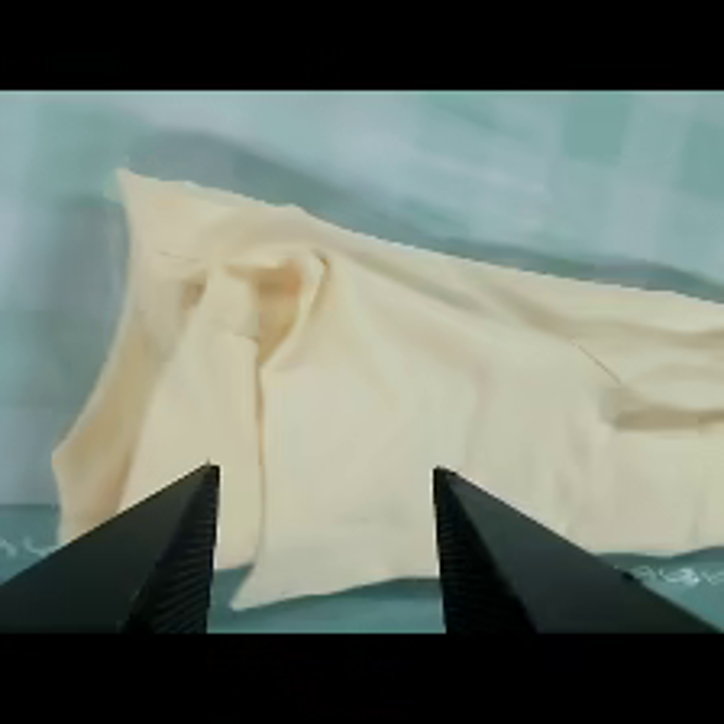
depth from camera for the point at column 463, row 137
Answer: The depth is 360 mm.
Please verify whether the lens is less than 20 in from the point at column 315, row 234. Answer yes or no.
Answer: Yes.
